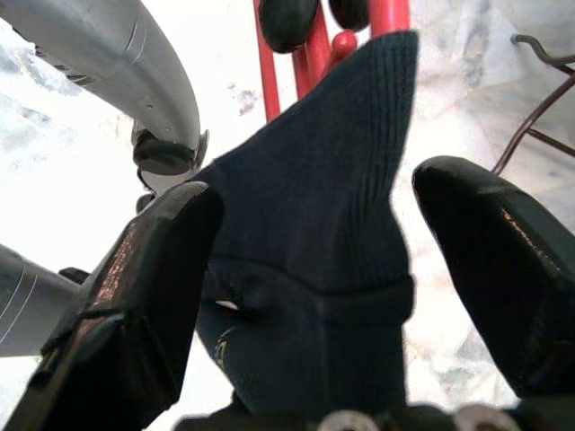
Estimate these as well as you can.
1. The garment located at 324,270: more than 4 centimetres from the lens or not? (Y/N)
Y.
2. Work out how far the surface at 65,72 is from the camera's viewpoint.
28.7 centimetres.
3. Need the closer of the surface at 270,18 and the surface at 182,109 to the camera.
The surface at 270,18.
4. Estimate the distance from the camera to the surface at 195,197.
8.4 centimetres.
5. From the camera, how far is the surface at 527,337?
6.4 centimetres.
6. distance the garment located at 324,270 and the surface at 527,337
4.1 centimetres.
7. What is the distance between the camera and the surface at 121,153?
81.3 centimetres.
8. What's the camera depth reading for the surface at 382,211?
7.9 centimetres.
